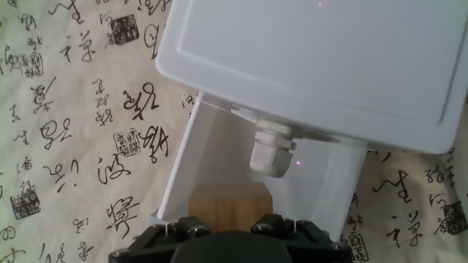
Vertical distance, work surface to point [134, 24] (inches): 0.0
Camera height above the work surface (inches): 14.6
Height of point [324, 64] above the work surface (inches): 7.5
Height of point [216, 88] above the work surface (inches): 7.5
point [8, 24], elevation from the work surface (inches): 0.6
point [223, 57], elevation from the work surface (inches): 7.5
